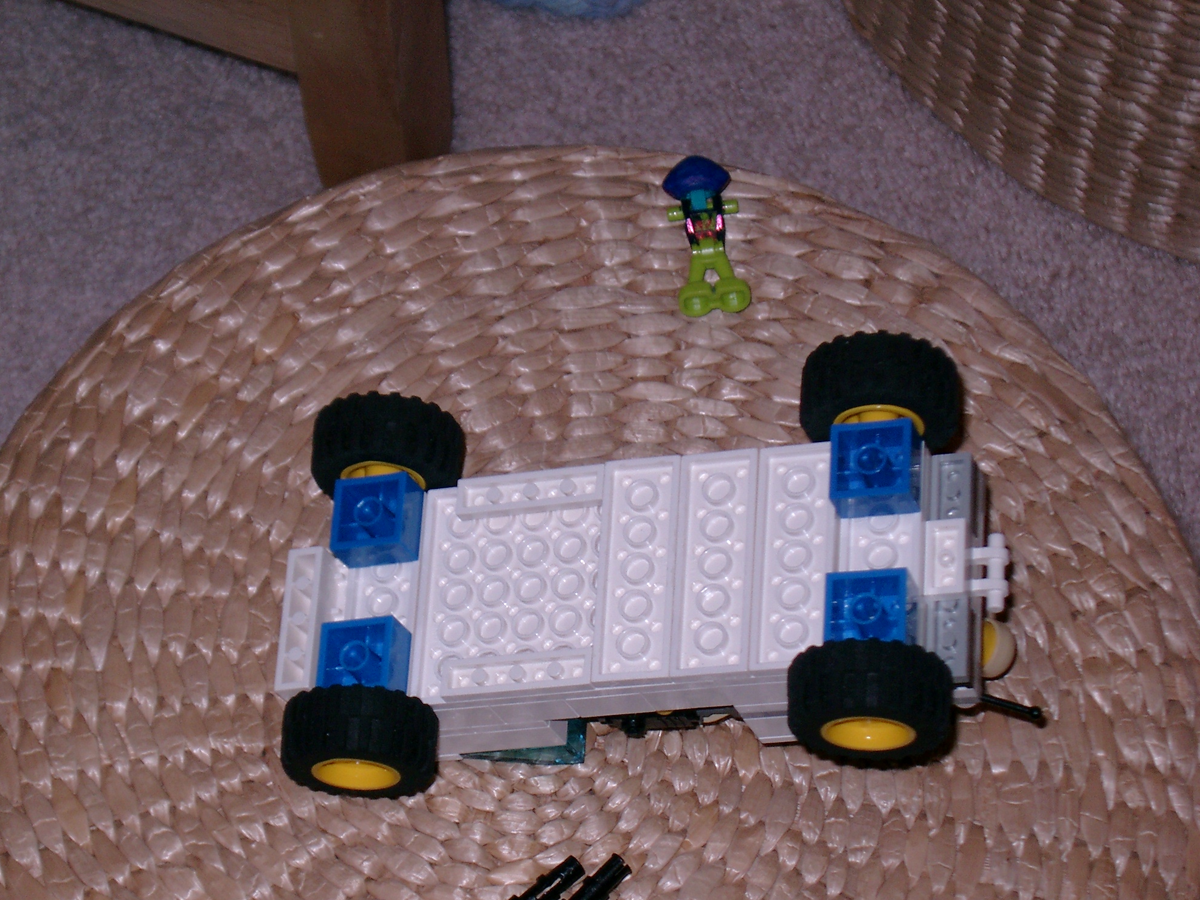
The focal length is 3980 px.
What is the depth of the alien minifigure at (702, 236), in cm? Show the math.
Edges: (695, 156), (716, 308)
True size ~ 3.4 cm
Apparent size = sqrt((716 - 695)**2 + (308 - 156)**2) = 153 px
Distance from the camera = focal length * true size / apparent size = 3980 * 3.4 / 153 = 88.4 cm
